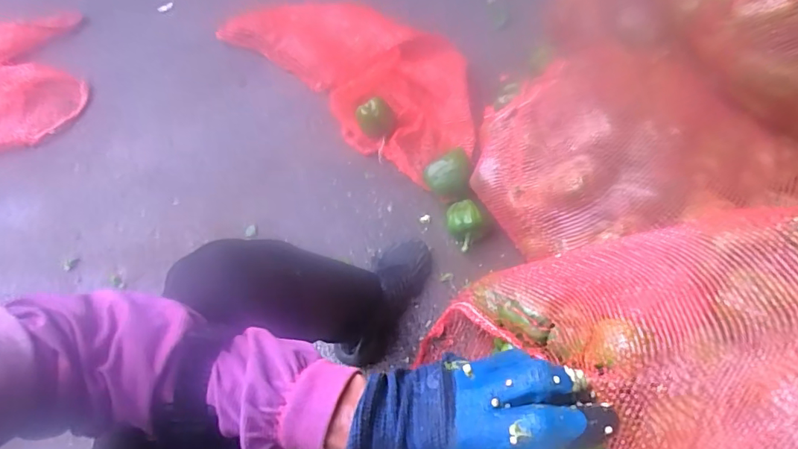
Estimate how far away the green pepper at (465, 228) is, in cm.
89.1
